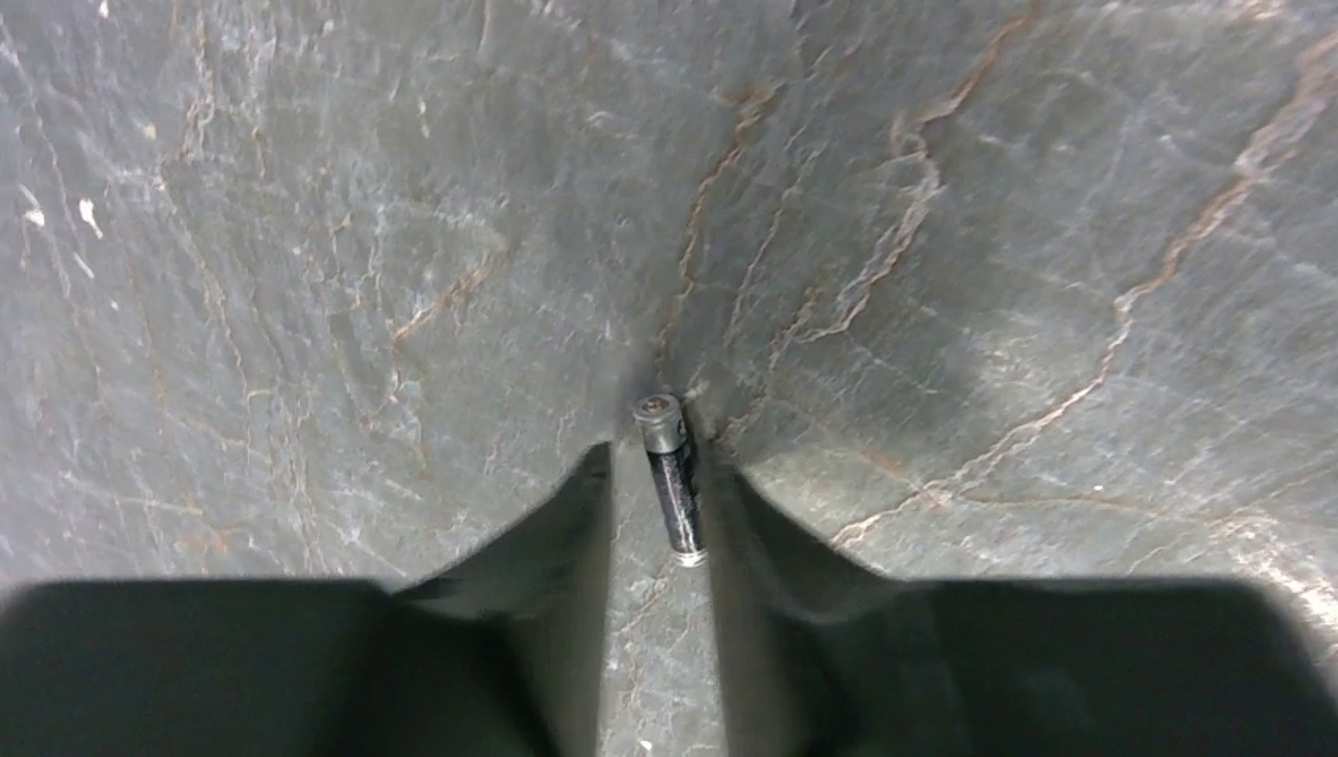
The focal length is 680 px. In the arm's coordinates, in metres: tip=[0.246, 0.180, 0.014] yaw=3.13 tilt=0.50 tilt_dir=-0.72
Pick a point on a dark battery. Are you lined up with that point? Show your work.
Dark battery: at (669, 481)
Spot straight below the gripper: (659, 458)
Offset right in the image ≈ 0.002 m
Offset up in the image ≈ -0.006 m
Image right, in the arm's axes = (cos(yaw), sin(yaw)) = (cos(3.13), sin(3.13)) = (-1.000, 0.012)
Image up, in the arm's axes = (-sin(yaw), cos(yaw)) = (-0.012, -1.000)
Move = offset right · image right + offset up · image up = 0.002 · (-1.000, 0.012) + (-0.006) · (-0.012, -1.000) = (-0.002, 0.006) m
Target = tip + move = (0.246, 0.180) + (-0.002, 0.006) = (0.244, 0.186) m
Distance to move = √((-0.002)² + 0.006²) = 0.006 m
Lined up (within 0.02 m)? 0.006 < 0.02, so yes
